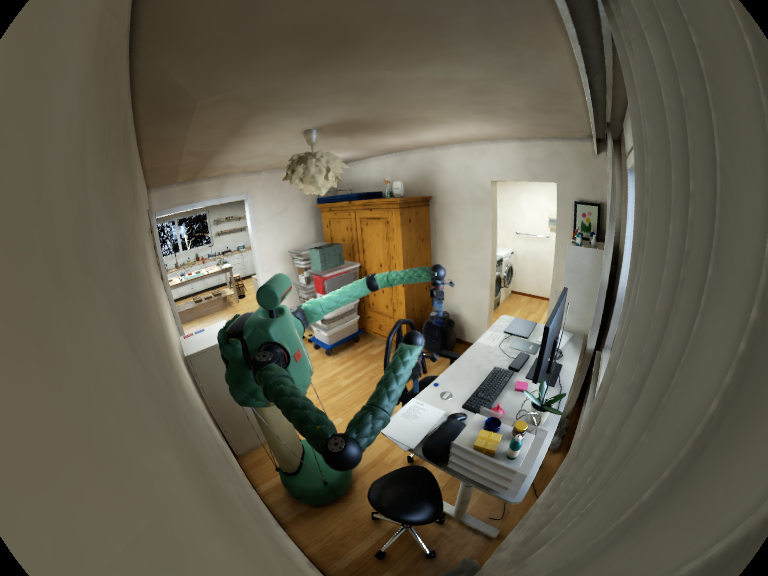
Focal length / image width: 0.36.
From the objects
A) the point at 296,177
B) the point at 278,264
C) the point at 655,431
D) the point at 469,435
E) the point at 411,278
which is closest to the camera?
the point at 655,431

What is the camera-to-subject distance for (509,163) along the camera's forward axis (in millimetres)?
2311

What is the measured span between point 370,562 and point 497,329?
6.332 feet

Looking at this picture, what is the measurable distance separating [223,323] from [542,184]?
15.618ft

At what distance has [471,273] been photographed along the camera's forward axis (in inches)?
118.39

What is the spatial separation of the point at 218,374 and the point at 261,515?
117.7 cm

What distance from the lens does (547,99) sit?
106.1 centimetres

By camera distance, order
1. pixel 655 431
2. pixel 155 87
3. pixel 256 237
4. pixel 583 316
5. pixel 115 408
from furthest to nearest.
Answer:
pixel 256 237 > pixel 583 316 > pixel 155 87 > pixel 115 408 > pixel 655 431

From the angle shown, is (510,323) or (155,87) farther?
(510,323)

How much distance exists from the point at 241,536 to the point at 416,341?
32.97 inches

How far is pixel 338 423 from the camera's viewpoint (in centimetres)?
224.6

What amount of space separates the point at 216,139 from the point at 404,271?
1526 mm

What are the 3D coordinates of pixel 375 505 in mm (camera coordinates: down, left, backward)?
(988, 39, -981)

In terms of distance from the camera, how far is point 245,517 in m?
0.41

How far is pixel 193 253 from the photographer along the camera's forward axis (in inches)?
251.58

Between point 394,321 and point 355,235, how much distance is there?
115.4cm

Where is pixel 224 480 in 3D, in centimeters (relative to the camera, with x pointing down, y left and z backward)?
(49.4, 41.0, -50.3)

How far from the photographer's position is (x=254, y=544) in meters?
0.29

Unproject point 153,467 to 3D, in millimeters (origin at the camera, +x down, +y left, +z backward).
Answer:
(159, 204, -145)

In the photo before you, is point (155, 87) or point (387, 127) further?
point (387, 127)

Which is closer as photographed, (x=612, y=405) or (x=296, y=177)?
(x=612, y=405)

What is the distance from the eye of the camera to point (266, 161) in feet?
8.72

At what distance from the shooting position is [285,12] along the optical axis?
420 mm
